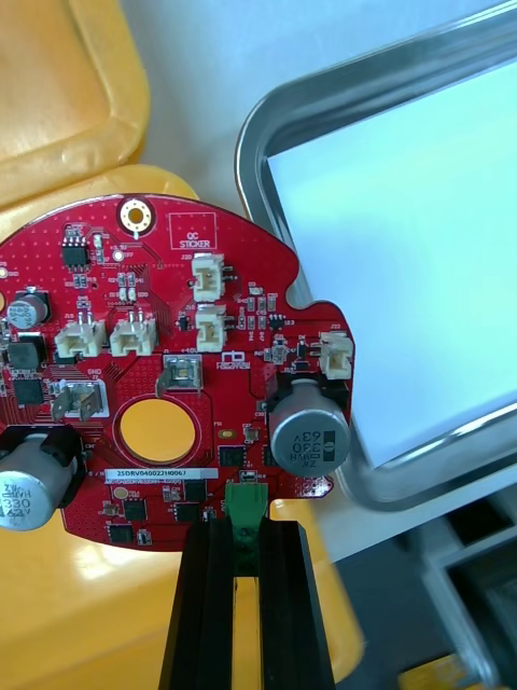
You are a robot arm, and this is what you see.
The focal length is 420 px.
From where the picture was taken, the spot at (206, 24) is about 21 centimeters away.
The spot at (390, 467) appears at a camera distance of 29 centimeters.
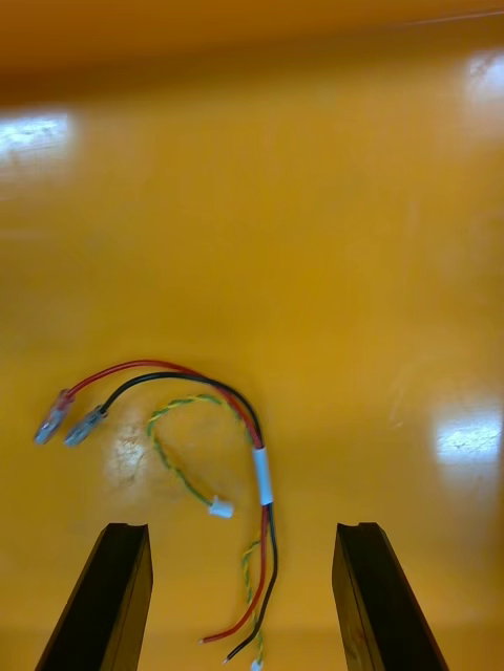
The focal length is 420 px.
From where the picture was taken, the spot at (147, 630) is about 19 centimeters away.
The spot at (368, 14) appears at a camera distance of 9 centimeters.
